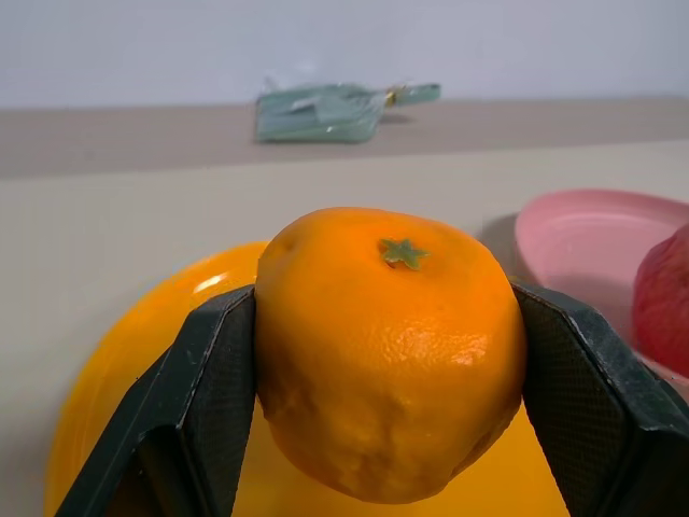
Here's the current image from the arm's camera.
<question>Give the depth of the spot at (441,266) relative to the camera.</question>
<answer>Around 88mm.</answer>
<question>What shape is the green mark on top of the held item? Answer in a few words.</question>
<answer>A small star shape.</answer>
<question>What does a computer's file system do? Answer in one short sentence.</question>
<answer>It organizes how files are stored and found on a storage device.</answer>
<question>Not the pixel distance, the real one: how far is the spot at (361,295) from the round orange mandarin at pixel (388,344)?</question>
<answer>Around 10mm.</answer>
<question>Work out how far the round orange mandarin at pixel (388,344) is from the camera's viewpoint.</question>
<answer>Around 73mm.</answer>
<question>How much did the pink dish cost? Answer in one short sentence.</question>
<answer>I can't tell the price of the pink dish from a photo.</answer>
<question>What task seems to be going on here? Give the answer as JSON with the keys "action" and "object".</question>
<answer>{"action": "gripping and moving", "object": "orange citrus fruit"}</answer>
